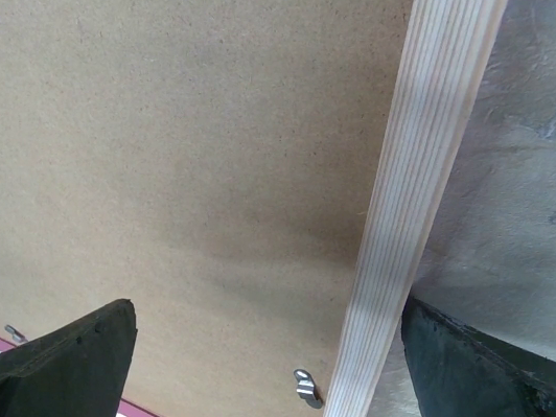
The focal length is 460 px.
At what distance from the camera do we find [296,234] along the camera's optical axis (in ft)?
0.473

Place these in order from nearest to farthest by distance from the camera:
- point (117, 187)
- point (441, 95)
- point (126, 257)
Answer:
point (441, 95) → point (117, 187) → point (126, 257)

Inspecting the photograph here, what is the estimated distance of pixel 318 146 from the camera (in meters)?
0.124

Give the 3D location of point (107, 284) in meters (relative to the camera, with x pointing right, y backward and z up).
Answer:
(-0.079, -0.207, -0.035)

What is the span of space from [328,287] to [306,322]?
0.88 inches

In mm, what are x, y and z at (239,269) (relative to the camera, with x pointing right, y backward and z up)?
(-14, -164, -22)

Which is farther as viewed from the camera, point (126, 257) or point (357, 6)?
point (126, 257)

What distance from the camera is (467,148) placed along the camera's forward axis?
4.53 inches

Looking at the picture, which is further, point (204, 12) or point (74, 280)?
point (74, 280)

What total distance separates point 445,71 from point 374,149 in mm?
28

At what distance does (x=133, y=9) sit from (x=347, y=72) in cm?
6.0

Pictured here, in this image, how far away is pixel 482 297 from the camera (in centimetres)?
13.7

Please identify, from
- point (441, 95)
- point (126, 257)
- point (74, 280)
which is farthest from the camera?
point (74, 280)

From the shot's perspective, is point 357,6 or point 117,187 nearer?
point 357,6

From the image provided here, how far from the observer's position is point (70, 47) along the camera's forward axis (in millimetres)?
138

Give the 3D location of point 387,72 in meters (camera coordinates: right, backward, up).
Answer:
(0.025, -0.106, 0.031)

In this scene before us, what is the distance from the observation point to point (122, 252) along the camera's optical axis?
0.617 feet

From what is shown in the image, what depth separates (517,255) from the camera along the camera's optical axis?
0.410ft

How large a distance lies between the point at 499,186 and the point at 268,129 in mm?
62

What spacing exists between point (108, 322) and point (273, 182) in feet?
0.199

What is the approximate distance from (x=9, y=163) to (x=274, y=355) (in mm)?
134

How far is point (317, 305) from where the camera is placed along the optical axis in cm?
15.9

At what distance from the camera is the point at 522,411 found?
7.5 centimetres
